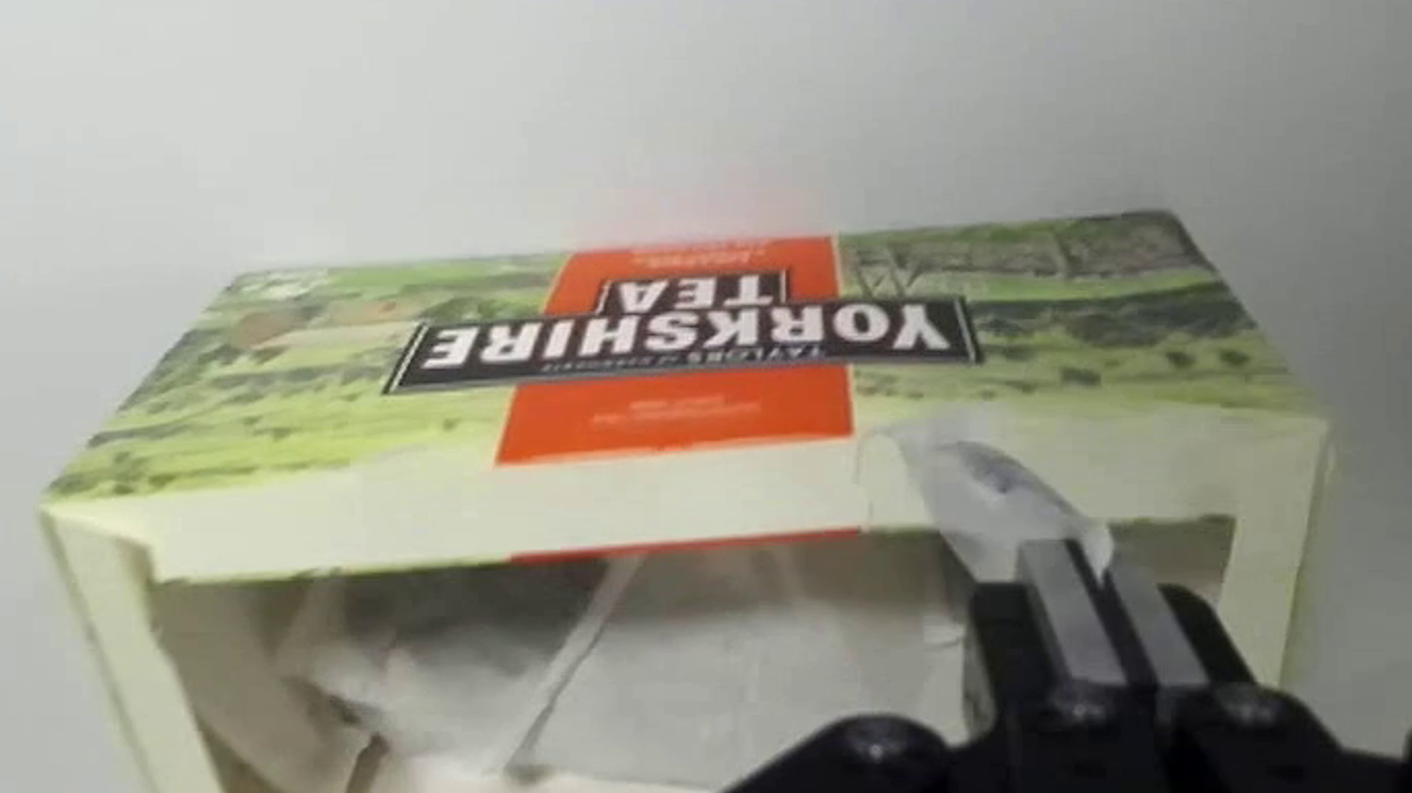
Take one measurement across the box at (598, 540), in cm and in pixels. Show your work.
Physical size ≈ 25.1 cm
Endpoints: (126, 736), (1221, 282)
Size in the image = √((1221 - 126)² + (736 - 282)²) = 1185 px
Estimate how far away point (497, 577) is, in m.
0.344
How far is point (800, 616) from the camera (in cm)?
34.9
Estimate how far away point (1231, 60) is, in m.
0.368
